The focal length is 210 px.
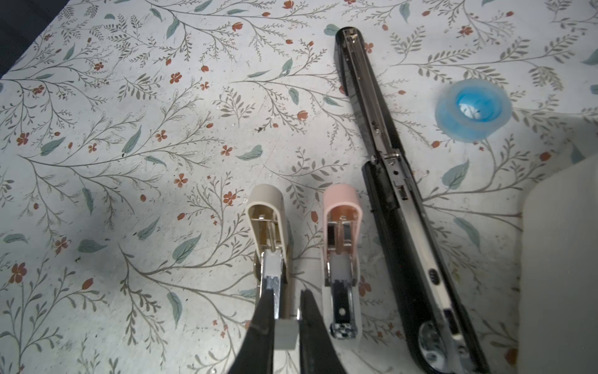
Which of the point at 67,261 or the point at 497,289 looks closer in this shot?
the point at 497,289

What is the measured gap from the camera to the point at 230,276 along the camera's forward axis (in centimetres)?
18.1

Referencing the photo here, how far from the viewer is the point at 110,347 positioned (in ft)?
0.573

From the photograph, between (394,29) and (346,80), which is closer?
(346,80)

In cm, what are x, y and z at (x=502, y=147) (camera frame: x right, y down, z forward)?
(19.1, -2.9, 18.6)

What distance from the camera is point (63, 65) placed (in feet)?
1.004

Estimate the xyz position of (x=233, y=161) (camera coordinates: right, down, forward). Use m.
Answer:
(-0.057, -0.020, 0.217)

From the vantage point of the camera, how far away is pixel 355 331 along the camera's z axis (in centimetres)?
14.3

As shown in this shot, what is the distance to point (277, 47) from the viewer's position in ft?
0.858

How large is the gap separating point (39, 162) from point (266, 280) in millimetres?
312

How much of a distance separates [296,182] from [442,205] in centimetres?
12.7

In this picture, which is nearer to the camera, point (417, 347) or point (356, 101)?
point (417, 347)

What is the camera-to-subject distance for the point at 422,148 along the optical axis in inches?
7.67

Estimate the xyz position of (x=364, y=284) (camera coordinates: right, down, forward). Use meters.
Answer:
(0.060, 0.076, 0.165)

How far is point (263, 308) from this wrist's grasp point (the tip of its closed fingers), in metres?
0.018

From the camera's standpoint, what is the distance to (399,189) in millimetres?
159

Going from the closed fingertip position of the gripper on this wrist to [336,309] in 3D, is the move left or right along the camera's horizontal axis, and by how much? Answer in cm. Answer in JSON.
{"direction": "right", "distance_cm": 3.5}

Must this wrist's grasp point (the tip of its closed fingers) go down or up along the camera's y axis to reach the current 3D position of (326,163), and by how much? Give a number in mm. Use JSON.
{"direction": "up", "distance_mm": 67}

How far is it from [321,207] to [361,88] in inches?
4.30

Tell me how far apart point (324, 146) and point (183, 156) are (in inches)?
5.93

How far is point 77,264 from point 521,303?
374 mm

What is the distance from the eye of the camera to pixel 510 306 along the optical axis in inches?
5.85

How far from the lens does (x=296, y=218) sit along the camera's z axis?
7.46 inches

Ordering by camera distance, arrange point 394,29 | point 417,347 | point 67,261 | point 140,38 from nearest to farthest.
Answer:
1. point 417,347
2. point 67,261
3. point 394,29
4. point 140,38

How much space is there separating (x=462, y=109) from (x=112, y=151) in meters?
0.369

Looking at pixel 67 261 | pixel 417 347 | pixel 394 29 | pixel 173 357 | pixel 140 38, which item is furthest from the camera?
pixel 140 38

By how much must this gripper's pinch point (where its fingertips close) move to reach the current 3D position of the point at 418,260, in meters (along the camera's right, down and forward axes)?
(0.089, -0.001, 0.047)
